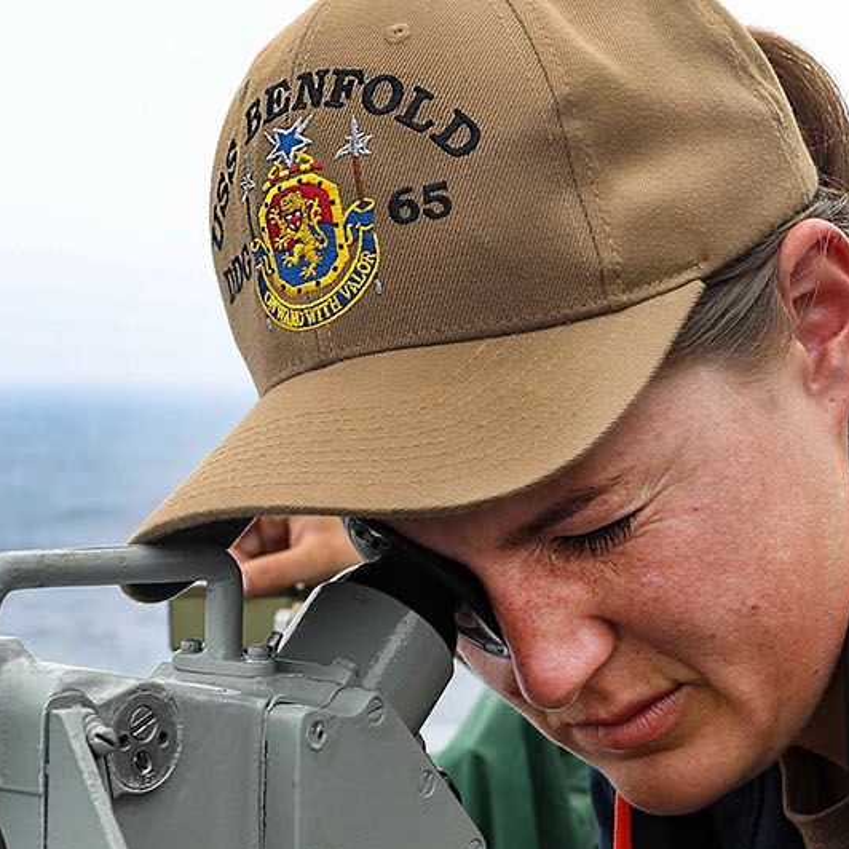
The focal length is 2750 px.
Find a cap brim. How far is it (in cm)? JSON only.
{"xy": [422, 425], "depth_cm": 72.1}
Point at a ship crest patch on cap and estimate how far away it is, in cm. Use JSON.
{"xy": [310, 233], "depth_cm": 74.2}
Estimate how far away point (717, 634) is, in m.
0.773
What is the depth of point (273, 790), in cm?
69.9
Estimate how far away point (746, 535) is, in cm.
76.8
